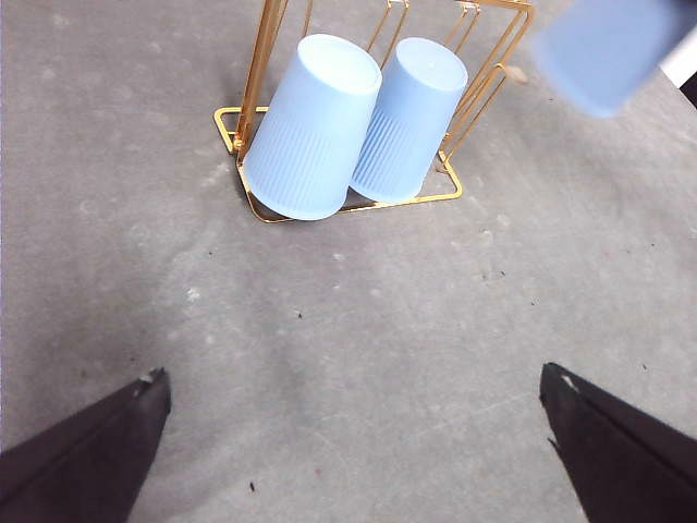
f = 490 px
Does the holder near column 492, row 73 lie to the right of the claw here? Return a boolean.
True
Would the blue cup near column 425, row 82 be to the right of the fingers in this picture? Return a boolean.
True
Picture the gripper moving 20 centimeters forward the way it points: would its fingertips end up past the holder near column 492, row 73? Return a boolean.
False
